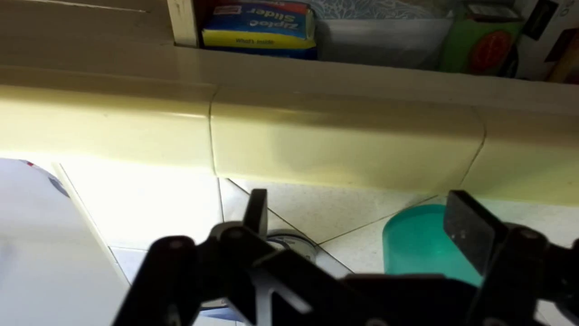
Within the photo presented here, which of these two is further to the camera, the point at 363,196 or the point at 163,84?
the point at 363,196

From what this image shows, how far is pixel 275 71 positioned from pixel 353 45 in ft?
0.487

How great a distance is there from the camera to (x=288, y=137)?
0.619 ft

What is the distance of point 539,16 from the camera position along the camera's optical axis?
282 millimetres

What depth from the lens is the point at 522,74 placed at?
1.011 ft

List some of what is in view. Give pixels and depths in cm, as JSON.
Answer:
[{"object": "counter", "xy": [316, 213], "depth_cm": 24.6}, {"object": "cup", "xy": [418, 242], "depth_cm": 21.8}]

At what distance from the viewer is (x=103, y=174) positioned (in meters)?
0.229

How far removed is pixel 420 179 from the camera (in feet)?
0.677

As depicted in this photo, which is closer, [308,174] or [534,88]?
[308,174]

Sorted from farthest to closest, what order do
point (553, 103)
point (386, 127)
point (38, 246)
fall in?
point (38, 246), point (553, 103), point (386, 127)

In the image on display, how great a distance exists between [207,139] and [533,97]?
234 millimetres

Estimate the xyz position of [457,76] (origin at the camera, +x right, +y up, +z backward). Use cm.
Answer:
(13.4, 7.2, -26.9)

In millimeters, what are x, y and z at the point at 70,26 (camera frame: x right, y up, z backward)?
(-175, 110, -263)

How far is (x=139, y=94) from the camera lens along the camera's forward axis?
0.182m

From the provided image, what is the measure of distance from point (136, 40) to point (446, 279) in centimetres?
26.7

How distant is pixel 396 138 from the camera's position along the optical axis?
18.5 cm

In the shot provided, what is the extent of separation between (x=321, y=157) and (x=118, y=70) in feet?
0.452

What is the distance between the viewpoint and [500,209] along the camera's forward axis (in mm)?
229
